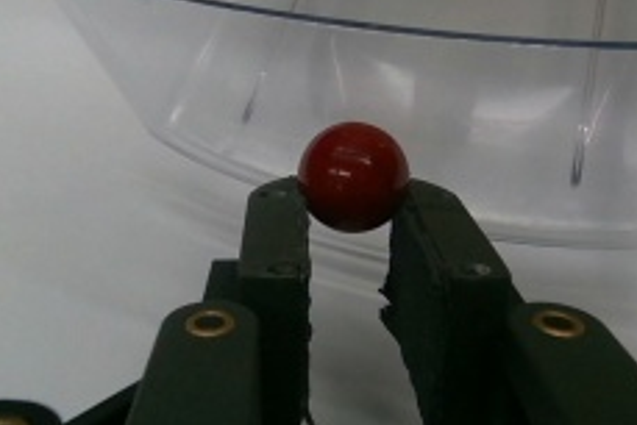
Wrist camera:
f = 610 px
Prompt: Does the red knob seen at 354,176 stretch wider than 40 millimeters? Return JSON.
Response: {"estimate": false}

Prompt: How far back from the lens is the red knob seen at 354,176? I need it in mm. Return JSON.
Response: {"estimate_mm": 95}

